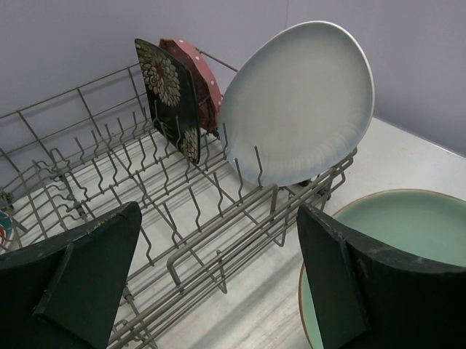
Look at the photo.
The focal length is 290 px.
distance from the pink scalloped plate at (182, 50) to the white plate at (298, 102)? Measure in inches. ~8.7 inches
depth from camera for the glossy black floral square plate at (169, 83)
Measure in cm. ~51.2 centimetres
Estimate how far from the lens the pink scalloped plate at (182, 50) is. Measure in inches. ~18.9 inches
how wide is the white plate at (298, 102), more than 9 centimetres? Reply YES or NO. YES
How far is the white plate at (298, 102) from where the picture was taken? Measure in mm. ~401 millimetres
